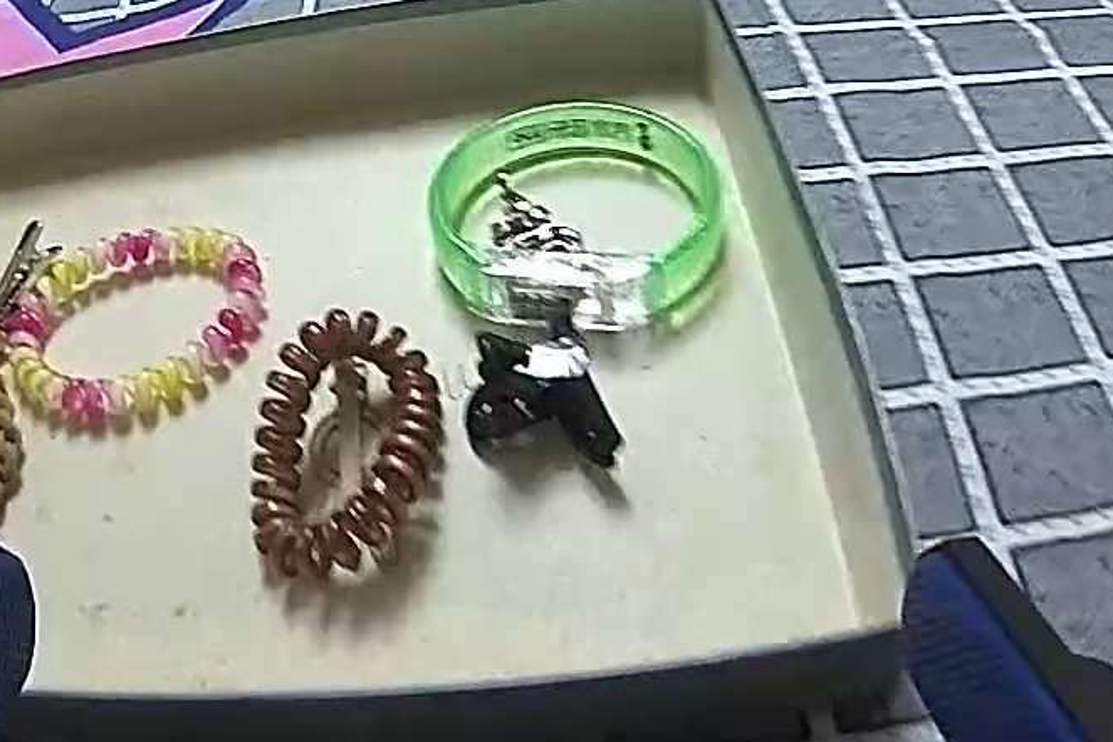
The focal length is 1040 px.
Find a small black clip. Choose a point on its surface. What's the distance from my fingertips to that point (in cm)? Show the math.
Where the fingertips would meet: pixel (472, 545), depth ≈ 12.9 cm
Small black clip: pixel (543, 381), depth ≈ 21.4 cm
Ahead = object depth - fingertip depth = 21.4 - 12.9 = 8.5 cm
Right of the fingertips ≈ 1.5 cm
Down from the fingertips ≈ -1.1 cm
Straight-line distance = sqrt(ahead^2 + right^2 + down^2) = sqrt(8.5^2 + 1.5^2 + (-1.1)^2) = 8.7 cm
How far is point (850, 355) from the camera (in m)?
0.19
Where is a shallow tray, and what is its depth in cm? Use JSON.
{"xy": [739, 563], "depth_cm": 19.5}
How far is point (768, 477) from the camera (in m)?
0.21
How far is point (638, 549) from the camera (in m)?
0.20
